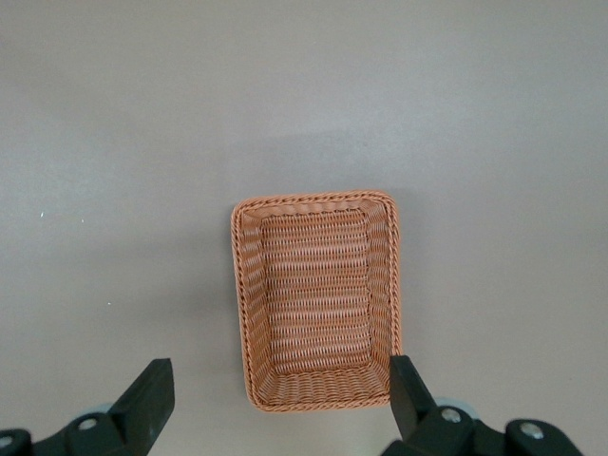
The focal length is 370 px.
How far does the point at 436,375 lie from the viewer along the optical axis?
0.63 m

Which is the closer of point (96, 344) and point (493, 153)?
point (493, 153)

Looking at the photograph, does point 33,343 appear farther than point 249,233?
Yes

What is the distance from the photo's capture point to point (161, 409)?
5.40 inches

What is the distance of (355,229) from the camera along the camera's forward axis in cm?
59.1

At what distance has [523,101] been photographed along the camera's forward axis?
56.5 centimetres

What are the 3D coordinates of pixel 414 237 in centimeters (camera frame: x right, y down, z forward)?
(17.6, 1.2, 59.7)

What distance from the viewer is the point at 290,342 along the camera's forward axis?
617mm

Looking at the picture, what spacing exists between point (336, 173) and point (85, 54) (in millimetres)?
430

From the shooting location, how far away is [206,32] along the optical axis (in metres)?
0.56

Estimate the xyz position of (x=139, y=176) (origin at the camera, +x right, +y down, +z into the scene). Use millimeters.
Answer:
(-269, -86, 589)

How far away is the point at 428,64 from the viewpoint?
0.56m

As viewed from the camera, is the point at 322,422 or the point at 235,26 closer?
the point at 235,26

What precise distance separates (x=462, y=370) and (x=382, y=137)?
41.9 centimetres

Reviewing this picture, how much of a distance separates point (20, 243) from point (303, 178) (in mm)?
483

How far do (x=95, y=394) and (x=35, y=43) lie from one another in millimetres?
585

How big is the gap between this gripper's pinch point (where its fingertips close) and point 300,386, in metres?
0.49

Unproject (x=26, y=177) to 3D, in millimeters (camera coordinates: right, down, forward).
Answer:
(-455, -85, 591)

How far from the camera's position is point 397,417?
137mm

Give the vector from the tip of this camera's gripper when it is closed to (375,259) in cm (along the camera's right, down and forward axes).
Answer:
(11.9, -1.2, 41.2)

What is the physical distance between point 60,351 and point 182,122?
17.71 inches

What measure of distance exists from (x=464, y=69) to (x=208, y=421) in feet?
2.37

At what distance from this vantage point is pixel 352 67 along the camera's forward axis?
1.845 ft

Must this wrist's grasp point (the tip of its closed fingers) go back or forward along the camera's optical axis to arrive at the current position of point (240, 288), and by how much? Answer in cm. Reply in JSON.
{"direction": "forward", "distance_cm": 38.8}

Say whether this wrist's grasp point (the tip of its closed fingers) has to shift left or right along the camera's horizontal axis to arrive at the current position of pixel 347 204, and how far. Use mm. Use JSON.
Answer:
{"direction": "right", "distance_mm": 73}
